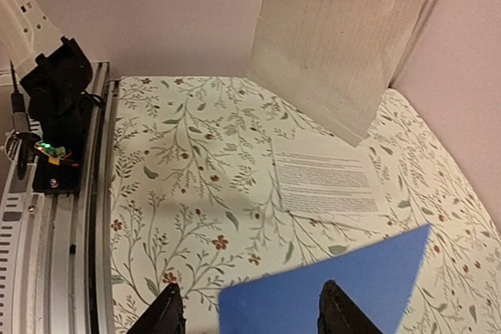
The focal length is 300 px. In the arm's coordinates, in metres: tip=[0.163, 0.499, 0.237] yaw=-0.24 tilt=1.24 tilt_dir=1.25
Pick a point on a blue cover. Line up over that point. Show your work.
Blue cover: at (279, 299)
Where the gripper would land: (225, 326)
Error right in the picture ≈ 0.026 m
Error up in the picture ≈ 0.012 m
Picture right, in the arm's axes = (cos(yaw), sin(yaw)) = (cos(-0.24), sin(-0.24)) = (0.971, -0.238)
Picture up, in the arm's axes = (-sin(yaw), cos(yaw)) = (0.238, 0.971)
Move = error right × picture right + error up × picture up = 0.026 × (0.971, -0.238) + 0.012 × (0.238, 0.971) = (0.028, 0.005) m
New position = tip + move = (0.163, 0.499) + (0.028, 0.005) = (0.191, 0.504) m
Distance to move = √(0.028² + 0.005²) = 0.028 m
Lined up before moving (within 0.02 m)? 0.028 ≥ 0.02, so no
